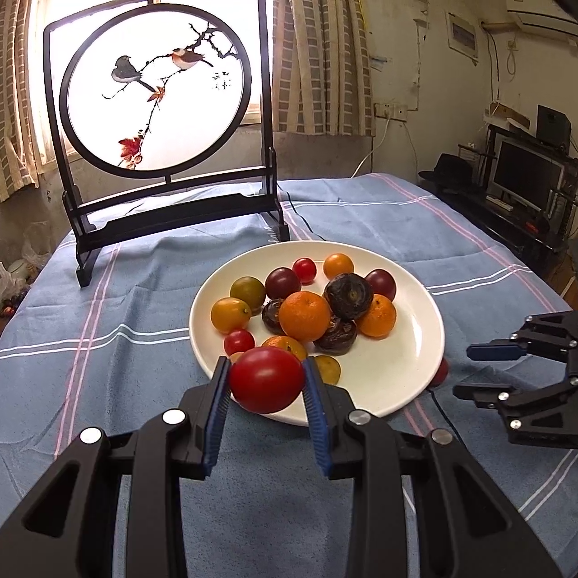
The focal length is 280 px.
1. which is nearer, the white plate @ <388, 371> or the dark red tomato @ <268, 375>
dark red tomato
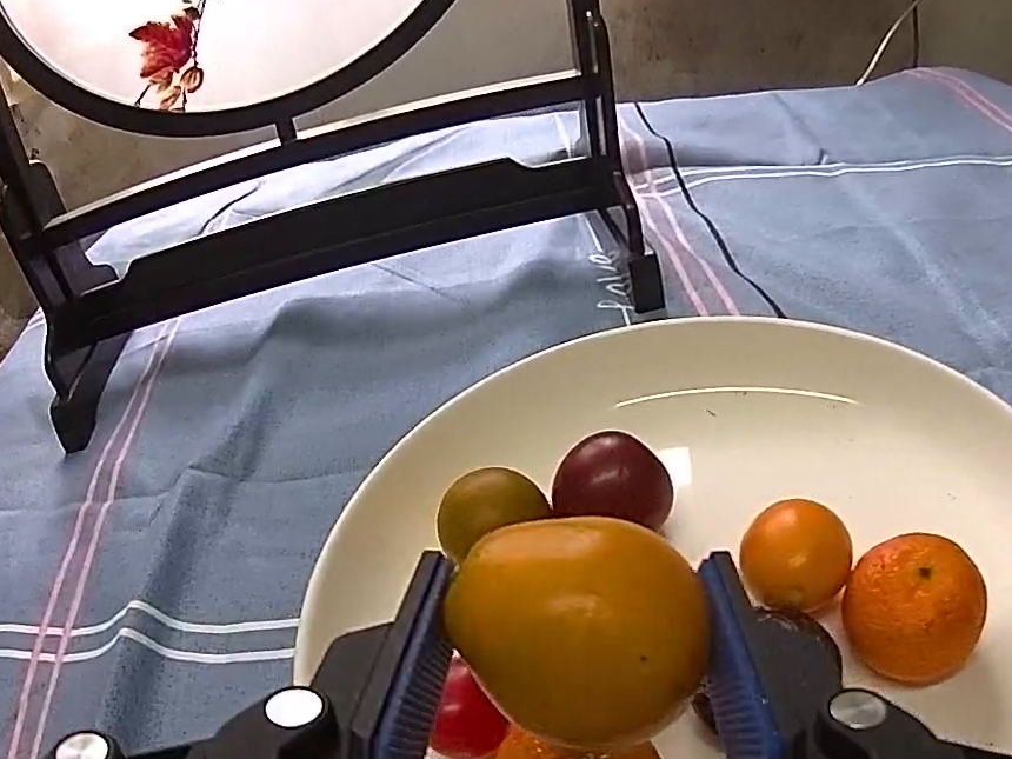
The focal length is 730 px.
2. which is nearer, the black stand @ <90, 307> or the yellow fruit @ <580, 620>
yellow fruit
